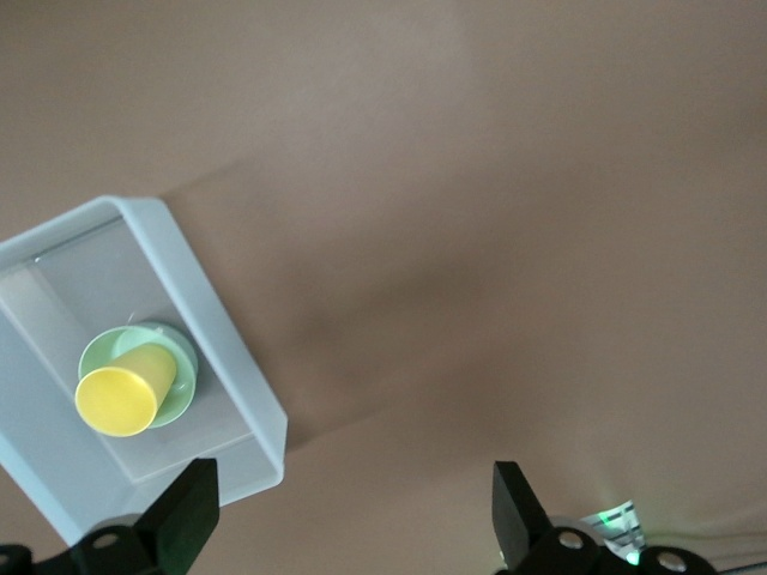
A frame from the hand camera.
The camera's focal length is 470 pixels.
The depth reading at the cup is 458mm.
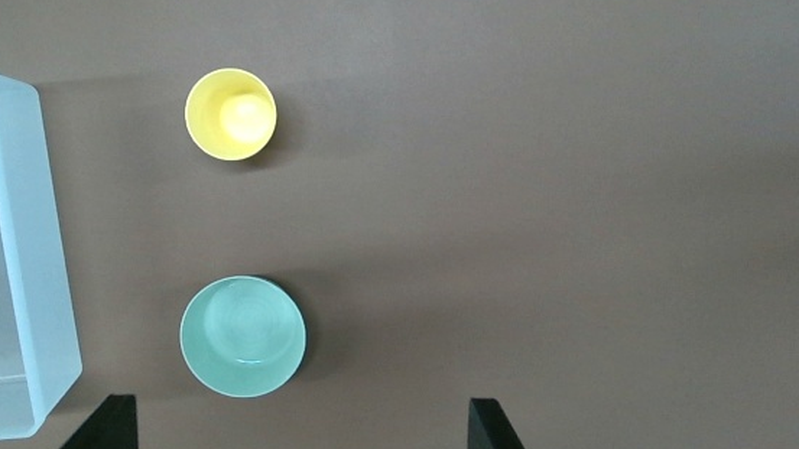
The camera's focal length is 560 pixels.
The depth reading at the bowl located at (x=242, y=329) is 581mm.
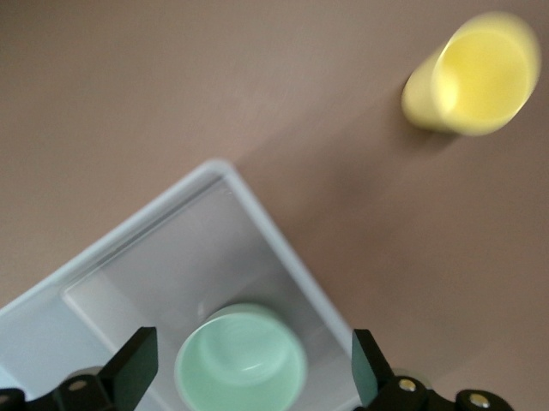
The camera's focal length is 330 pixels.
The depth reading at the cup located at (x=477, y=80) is 294mm.
